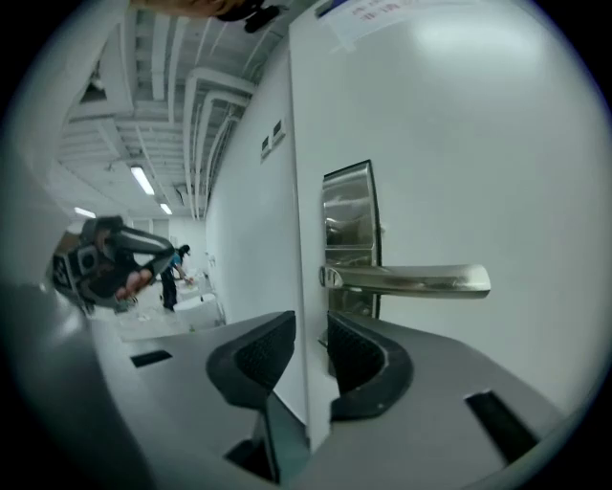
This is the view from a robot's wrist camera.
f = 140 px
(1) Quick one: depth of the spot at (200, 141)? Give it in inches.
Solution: 56.0 inches.
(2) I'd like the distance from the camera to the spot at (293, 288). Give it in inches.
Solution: 21.2 inches.
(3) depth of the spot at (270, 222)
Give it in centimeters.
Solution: 66.6 centimeters.
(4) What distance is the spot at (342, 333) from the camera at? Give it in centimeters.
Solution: 8.3 centimeters.
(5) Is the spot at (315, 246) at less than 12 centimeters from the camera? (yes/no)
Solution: No.
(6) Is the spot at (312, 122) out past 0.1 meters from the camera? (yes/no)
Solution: Yes.
